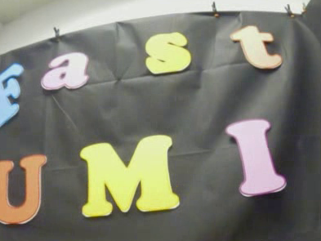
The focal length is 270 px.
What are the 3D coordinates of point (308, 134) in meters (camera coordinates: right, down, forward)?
(0.555, 0.028, 0.887)

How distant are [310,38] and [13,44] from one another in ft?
6.351

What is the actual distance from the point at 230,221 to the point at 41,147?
807 mm

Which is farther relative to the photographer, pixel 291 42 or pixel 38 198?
pixel 291 42

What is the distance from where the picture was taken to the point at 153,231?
800 mm

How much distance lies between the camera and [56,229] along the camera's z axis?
83.8cm

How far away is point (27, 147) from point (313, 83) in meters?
1.254

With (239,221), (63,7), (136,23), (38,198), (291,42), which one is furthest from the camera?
(63,7)

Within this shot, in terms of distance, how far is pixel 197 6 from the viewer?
1.383 metres

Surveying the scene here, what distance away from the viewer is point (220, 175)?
86.0 centimetres

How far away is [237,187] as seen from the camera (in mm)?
828

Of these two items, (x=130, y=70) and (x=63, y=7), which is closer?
(x=130, y=70)

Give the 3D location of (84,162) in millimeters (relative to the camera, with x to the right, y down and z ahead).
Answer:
(-289, 170, 959)

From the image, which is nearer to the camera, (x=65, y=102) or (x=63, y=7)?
(x=65, y=102)

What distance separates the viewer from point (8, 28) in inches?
74.82

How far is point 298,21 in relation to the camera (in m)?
1.168

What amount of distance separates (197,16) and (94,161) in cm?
96.2

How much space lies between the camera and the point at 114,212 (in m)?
0.852

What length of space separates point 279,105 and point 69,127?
0.836m

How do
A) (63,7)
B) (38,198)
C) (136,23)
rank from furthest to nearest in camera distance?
1. (63,7)
2. (136,23)
3. (38,198)

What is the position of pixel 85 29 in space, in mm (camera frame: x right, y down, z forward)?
(-400, -590, 1337)

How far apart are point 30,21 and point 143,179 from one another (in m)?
1.845

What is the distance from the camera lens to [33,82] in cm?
118.1
